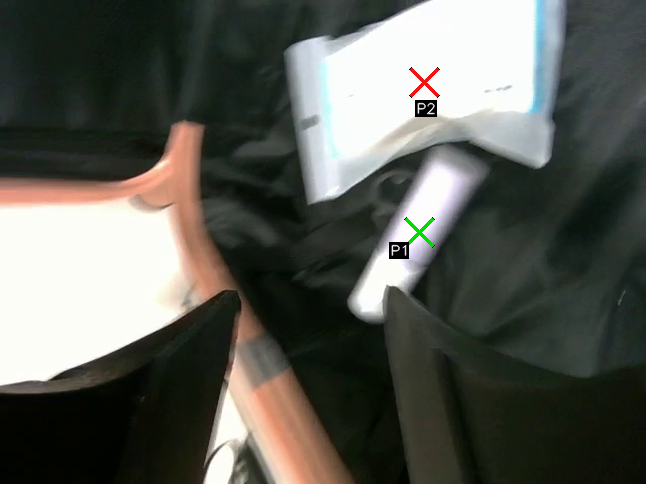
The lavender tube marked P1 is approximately 3.6cm in width.
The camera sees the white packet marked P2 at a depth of 21.5cm.
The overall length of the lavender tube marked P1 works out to 12.3cm.
